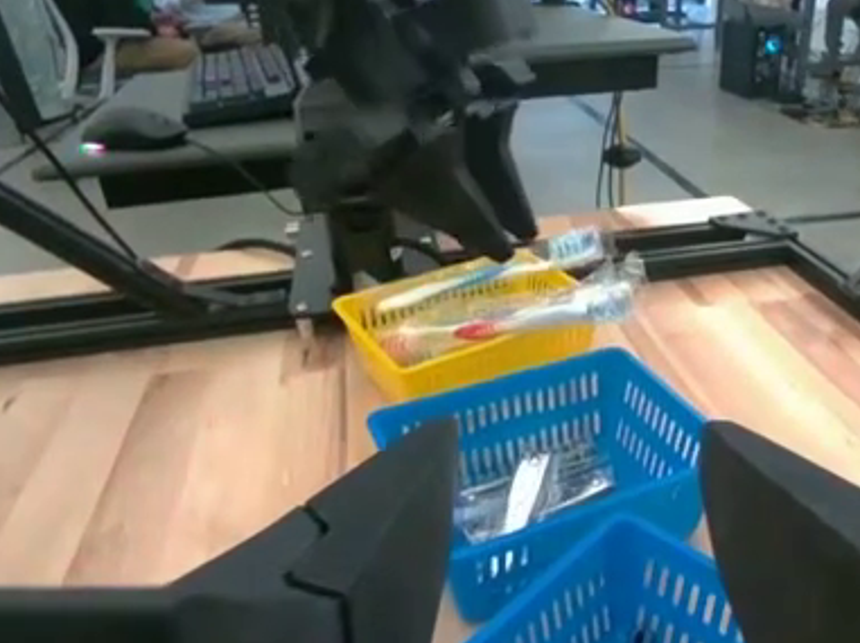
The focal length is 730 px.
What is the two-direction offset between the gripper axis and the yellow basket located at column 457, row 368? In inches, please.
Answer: Left 2.0 inches, down 4.8 inches.
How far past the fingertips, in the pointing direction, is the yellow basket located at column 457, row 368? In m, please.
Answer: 0.295 metres.
